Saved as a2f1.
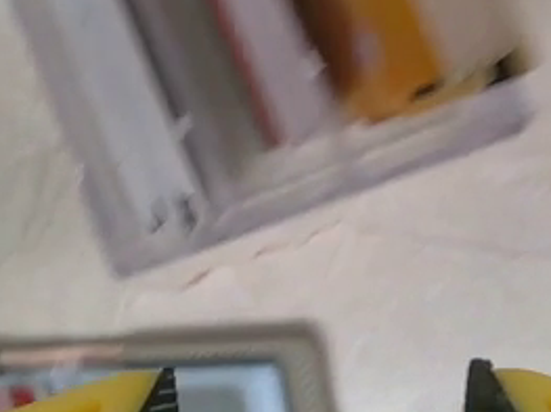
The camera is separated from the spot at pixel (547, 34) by 190 mm.
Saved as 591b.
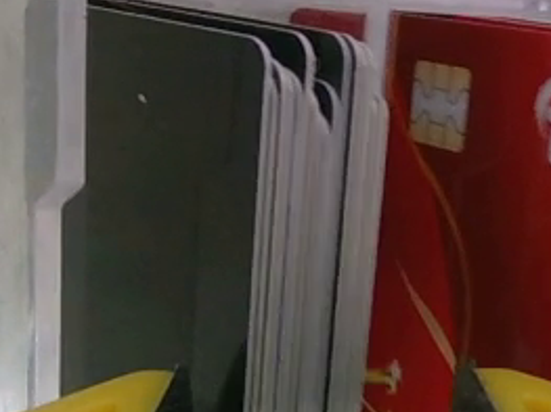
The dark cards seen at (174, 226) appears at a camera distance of 98 mm.
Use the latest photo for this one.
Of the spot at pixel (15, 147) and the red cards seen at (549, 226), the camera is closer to the red cards seen at (549, 226).
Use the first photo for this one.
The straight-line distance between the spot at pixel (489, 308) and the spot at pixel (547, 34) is 70 mm.
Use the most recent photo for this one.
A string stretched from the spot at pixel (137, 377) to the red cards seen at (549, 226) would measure 49 mm.
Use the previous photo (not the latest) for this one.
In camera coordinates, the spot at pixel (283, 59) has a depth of 136 mm.
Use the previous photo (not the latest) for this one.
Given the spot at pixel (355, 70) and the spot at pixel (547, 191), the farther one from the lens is the spot at pixel (547, 191).
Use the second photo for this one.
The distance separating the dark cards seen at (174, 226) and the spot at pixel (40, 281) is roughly 52 mm.
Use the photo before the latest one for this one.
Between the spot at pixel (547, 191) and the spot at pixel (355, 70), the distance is 70 mm.
